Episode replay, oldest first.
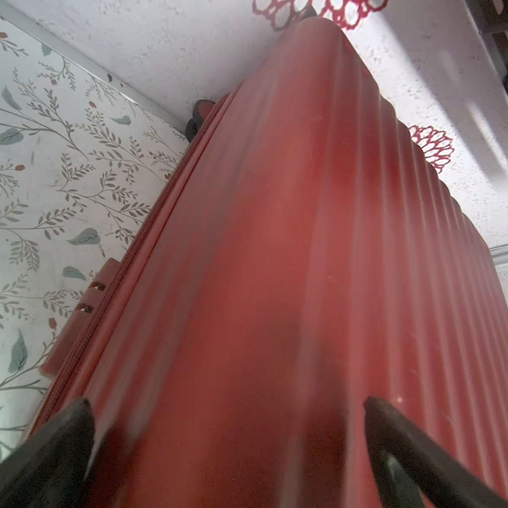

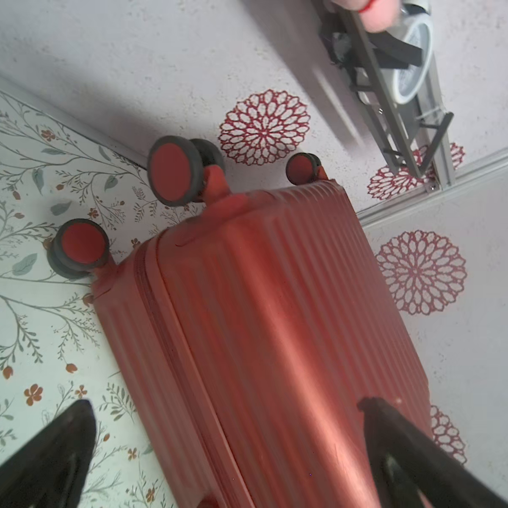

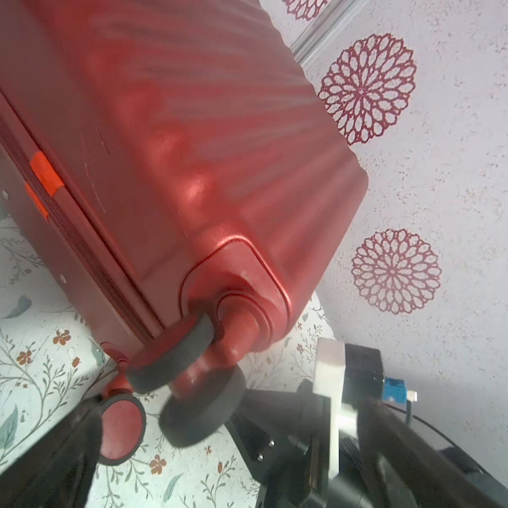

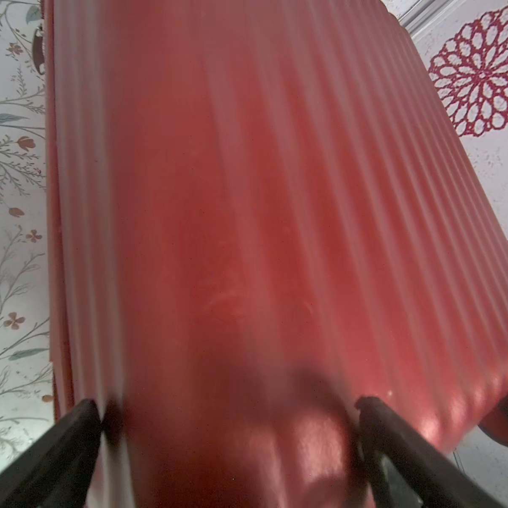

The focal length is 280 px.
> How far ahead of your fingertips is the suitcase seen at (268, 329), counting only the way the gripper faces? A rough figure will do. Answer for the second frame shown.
around 10cm
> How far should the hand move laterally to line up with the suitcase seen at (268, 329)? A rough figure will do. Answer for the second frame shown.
right by 2cm
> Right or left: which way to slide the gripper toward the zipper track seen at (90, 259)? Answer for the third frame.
left
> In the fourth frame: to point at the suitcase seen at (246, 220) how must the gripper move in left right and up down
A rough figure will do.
right by 0cm; up by 5cm
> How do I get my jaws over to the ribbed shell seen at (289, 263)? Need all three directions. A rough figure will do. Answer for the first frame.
right by 2cm; up by 3cm; forward by 5cm
